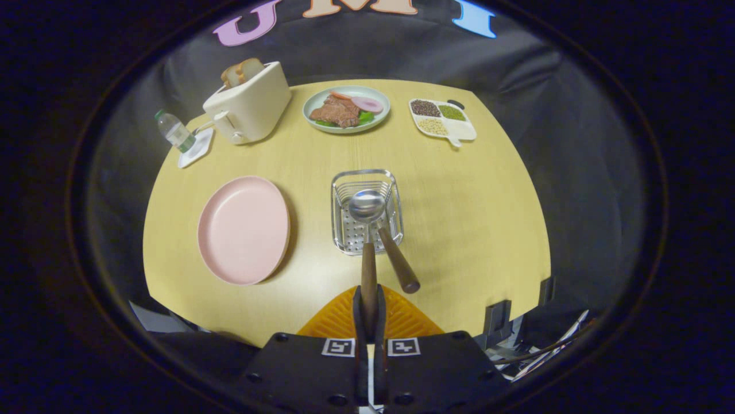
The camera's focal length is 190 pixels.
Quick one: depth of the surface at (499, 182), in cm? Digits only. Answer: 35.2
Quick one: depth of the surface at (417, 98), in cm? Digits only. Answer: 43.5
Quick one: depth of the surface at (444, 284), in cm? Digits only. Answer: 27.4
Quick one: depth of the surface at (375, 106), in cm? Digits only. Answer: 38.3
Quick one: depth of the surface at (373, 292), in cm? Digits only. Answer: 12.6
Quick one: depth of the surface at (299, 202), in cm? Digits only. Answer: 31.4
